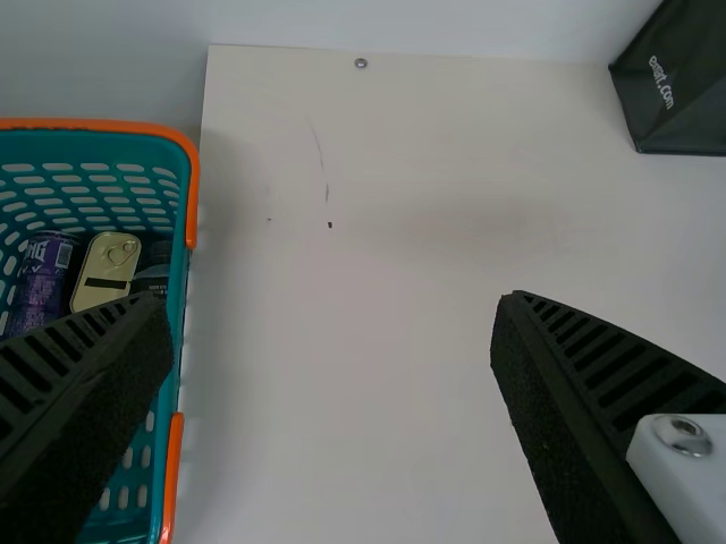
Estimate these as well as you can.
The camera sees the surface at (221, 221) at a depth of 42.1 centimeters.
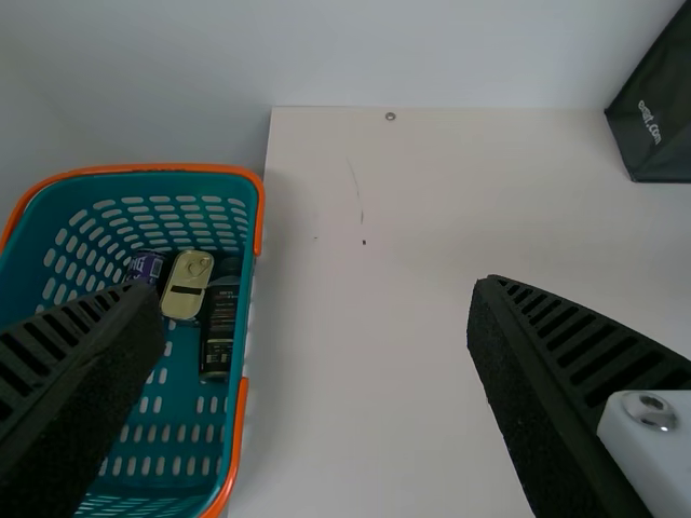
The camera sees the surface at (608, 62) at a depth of 54.0 centimeters.
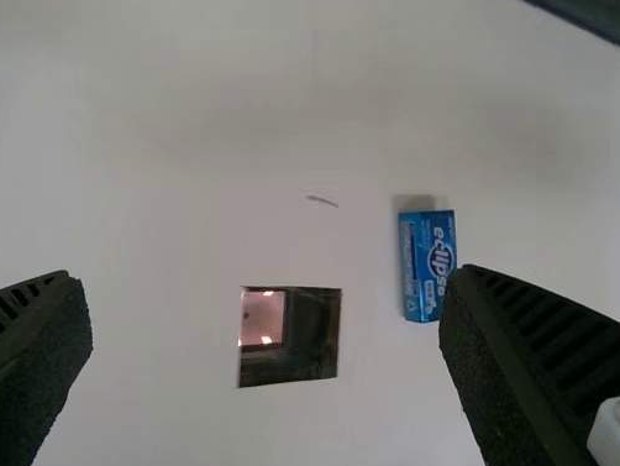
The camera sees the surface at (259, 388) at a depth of 28.9 centimeters.
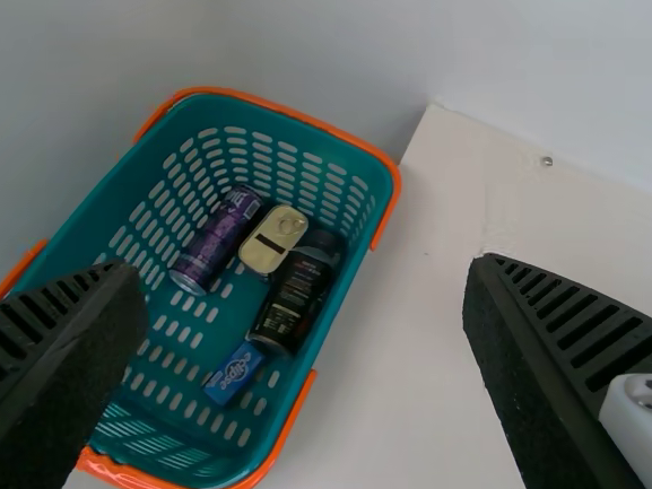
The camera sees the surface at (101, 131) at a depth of 55.5 centimeters.
